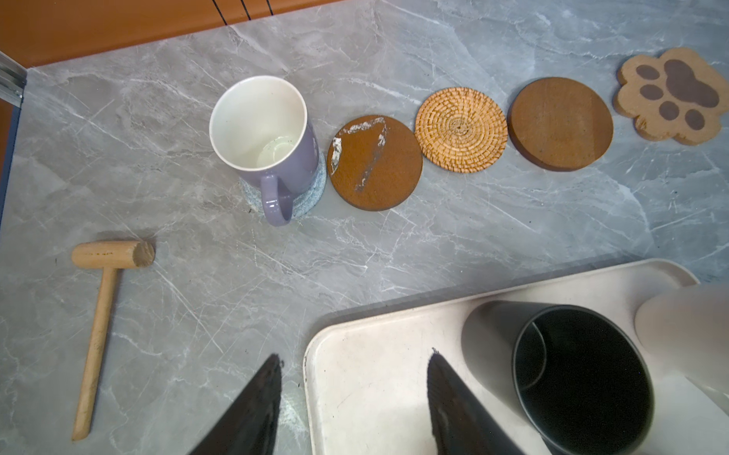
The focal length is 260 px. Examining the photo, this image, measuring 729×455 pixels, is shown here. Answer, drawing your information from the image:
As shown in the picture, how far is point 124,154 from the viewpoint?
32.4 centimetres

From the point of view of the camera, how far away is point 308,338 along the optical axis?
268mm

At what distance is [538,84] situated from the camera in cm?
31.3

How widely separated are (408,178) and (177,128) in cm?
30.3

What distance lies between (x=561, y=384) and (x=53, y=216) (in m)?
0.572

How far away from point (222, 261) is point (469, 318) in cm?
26.6

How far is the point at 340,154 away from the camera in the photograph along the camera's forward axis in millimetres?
300

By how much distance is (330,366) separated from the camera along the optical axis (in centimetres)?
25.9

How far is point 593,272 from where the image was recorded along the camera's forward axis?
26.2 centimetres

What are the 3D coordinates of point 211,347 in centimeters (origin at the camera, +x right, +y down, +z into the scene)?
(-15.9, 11.6, 26.9)

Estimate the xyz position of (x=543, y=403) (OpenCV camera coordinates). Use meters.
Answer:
(0.151, 0.139, 0.228)

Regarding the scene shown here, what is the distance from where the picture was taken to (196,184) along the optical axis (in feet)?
1.019

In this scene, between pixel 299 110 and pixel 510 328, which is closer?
pixel 510 328

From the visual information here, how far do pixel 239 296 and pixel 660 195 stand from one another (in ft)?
1.525

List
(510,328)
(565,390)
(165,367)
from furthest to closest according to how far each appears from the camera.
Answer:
(165,367) > (565,390) > (510,328)

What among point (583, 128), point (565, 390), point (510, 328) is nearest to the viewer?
point (510, 328)

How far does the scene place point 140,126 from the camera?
13.08 inches

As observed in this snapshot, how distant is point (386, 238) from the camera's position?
289 millimetres

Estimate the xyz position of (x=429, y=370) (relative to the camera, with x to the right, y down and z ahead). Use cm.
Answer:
(2.4, 5.0, 9.9)

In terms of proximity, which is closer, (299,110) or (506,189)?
(299,110)

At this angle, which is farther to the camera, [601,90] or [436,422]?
[601,90]

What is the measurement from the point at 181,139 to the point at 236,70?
0.379 feet

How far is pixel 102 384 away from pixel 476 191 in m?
0.440
